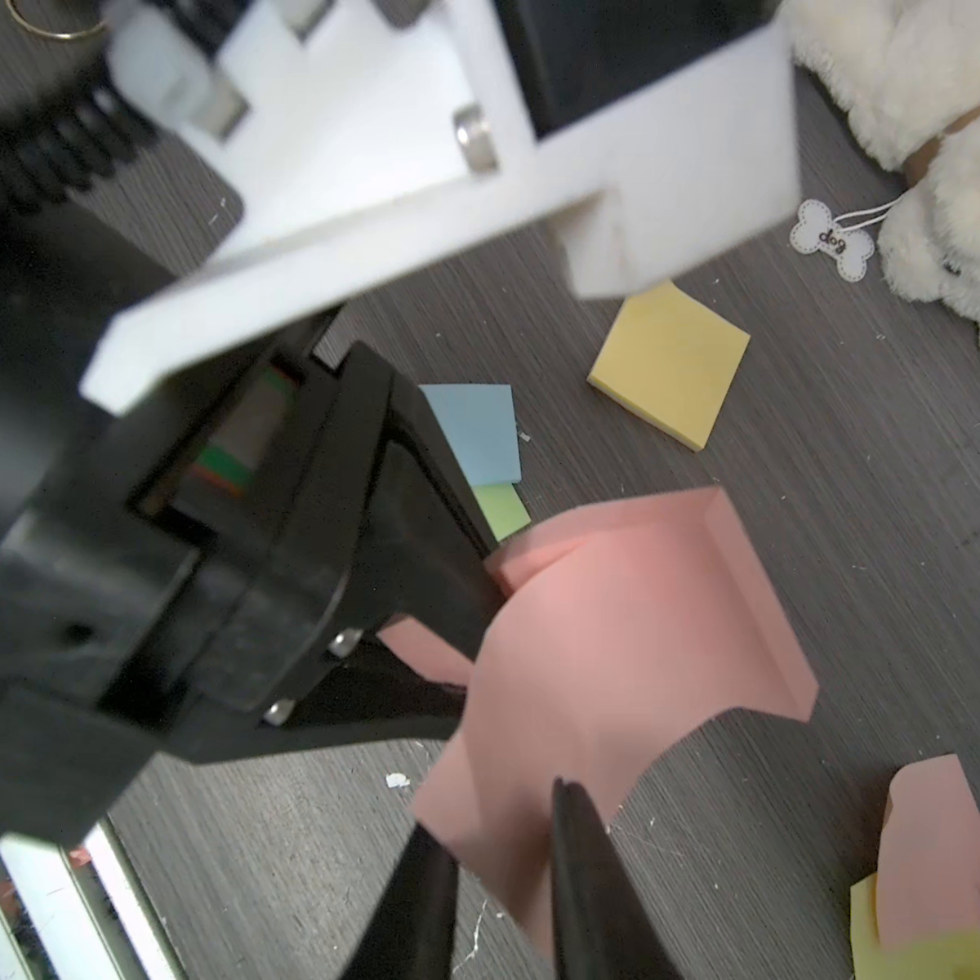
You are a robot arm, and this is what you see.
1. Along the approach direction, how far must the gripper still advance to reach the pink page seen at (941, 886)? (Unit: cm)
Counting only the direction the gripper points, the pink page seen at (941, 886) is ahead of the jaw tips by 10.7 cm.
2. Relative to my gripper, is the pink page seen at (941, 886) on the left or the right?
With the gripper as reference, the pink page seen at (941, 886) sits to the right.
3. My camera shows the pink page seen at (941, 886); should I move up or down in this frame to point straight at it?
To face the pink page seen at (941, 886) head-on, the arm should shift in its camera frame down.
